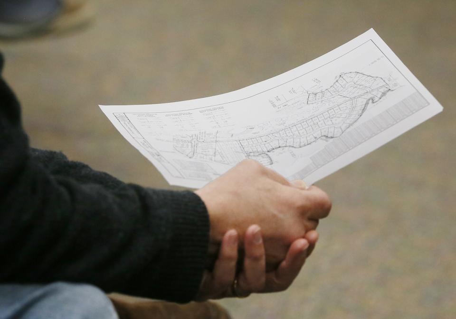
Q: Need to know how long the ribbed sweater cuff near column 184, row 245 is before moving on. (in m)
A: It comes to about 0.089 m.
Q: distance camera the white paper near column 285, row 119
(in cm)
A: That's 75.7 cm.
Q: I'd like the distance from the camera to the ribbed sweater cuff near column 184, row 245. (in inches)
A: Roughly 27.1 in.
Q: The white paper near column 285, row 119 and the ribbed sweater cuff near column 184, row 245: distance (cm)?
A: The distance is about 15.1 cm.
